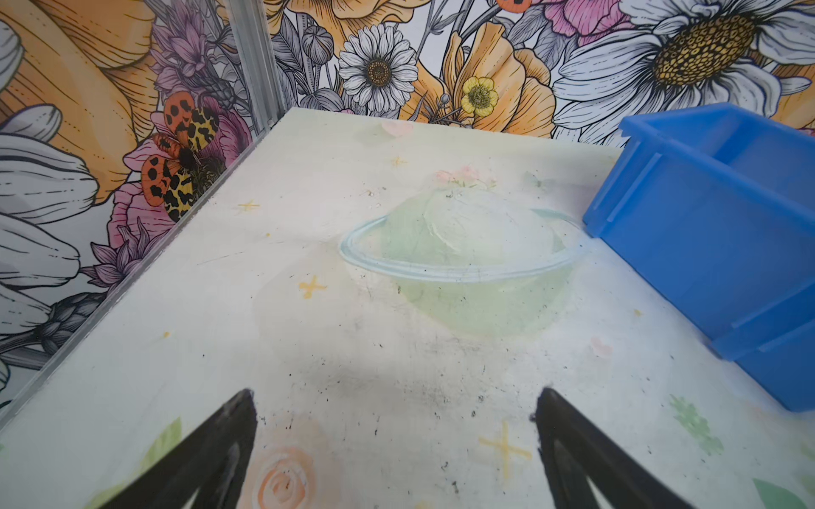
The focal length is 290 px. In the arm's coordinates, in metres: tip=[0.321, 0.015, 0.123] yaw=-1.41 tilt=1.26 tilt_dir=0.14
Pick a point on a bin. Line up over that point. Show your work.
Bin: pixel (706, 246)
Where the gripper would land: (388, 477)
Offset right in the image ≈ 0.253 m
Offset up in the image ≈ 0.129 m
Image right, in the arm's axes = (cos(yaw), sin(yaw)) = (cos(-1.41), sin(-1.41)) = (0.160, -0.987)
Image up, in the arm's axes = (-sin(yaw), cos(yaw)) = (0.987, 0.160)
Move = offset right × image right + offset up × image up = 0.253 × (0.160, -0.987) + 0.129 × (0.987, 0.160) = (0.168, -0.229) m
New position = tip + move = (0.321, 0.015) + (0.168, -0.229) = (0.489, -0.214) m
Distance to move = √(0.168² + (-0.229)²) = 0.284 m
Lined up before moving (within 0.02 m)? 0.284 ≥ 0.02, so no
